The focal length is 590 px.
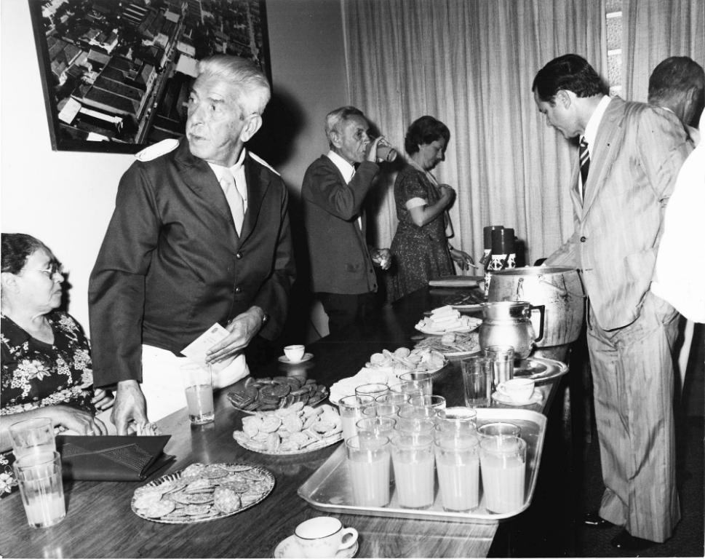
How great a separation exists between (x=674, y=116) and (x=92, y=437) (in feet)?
7.07

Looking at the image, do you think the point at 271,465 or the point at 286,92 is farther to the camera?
the point at 286,92

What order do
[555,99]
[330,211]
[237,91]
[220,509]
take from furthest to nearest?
[330,211] > [555,99] > [237,91] > [220,509]

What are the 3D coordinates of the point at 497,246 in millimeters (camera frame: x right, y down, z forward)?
(699, -160, 2869)

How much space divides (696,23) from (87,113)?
166 inches

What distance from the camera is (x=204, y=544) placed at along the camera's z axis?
3.11 ft

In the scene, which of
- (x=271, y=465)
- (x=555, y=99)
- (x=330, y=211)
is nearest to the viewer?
(x=271, y=465)

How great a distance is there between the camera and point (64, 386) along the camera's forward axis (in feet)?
7.25

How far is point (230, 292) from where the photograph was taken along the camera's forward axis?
81.2 inches

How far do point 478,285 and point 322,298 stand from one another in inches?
36.7

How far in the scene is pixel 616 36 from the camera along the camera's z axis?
4.72 m

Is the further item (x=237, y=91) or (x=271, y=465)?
(x=237, y=91)

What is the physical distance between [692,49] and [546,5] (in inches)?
45.3

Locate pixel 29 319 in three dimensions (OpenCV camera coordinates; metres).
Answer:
(-1.19, 0.15, 2.18)

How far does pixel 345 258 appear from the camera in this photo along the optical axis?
3.44 m

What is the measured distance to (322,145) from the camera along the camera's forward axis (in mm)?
5164

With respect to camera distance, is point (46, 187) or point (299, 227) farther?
point (299, 227)

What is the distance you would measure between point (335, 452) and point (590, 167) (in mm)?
1567

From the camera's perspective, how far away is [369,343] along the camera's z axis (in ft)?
7.61

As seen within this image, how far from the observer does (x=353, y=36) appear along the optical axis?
5539 millimetres

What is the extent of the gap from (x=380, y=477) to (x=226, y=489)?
282mm

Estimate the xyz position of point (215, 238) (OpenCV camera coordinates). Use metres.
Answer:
(-0.46, -0.14, 2.00)

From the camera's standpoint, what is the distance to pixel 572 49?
4.77 meters
